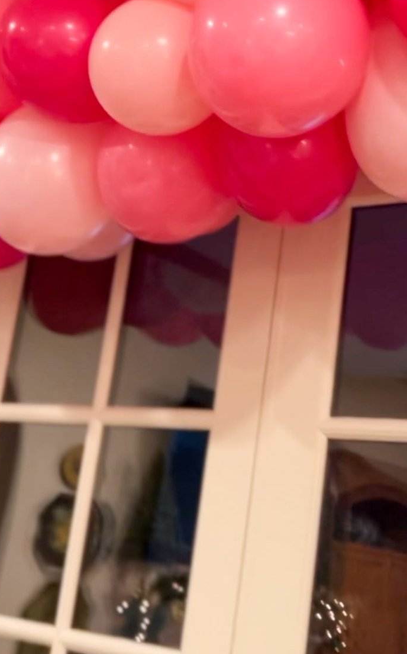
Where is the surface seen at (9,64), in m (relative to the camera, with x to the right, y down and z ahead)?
(-0.27, -0.37, 1.40)

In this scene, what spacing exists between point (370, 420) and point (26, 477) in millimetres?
739

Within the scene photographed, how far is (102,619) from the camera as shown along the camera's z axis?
1792 mm

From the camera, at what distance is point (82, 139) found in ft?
4.85

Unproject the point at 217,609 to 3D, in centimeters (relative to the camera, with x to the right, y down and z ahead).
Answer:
(2, 44, 162)

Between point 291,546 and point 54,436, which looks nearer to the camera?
point 291,546

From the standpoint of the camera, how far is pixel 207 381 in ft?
5.86

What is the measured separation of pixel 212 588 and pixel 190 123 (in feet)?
2.44

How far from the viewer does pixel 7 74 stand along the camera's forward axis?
142cm

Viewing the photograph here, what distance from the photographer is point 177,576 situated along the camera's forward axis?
5.69 feet

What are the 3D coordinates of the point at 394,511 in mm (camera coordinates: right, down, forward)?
(286, 275, 1534)

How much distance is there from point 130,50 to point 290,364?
0.61 m

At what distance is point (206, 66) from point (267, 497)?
2.38ft

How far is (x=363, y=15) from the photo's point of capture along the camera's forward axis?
121 cm

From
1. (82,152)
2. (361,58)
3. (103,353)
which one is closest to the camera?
(361,58)

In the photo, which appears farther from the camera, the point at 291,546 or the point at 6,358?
the point at 6,358

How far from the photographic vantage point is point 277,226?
172 centimetres

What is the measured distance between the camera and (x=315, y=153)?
1288 mm

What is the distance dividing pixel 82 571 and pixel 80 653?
13 cm

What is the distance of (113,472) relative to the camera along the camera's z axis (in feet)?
6.08

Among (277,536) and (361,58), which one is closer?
(361,58)

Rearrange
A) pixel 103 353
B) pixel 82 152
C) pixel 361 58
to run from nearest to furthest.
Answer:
pixel 361 58
pixel 82 152
pixel 103 353

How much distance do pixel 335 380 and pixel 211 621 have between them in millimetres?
418
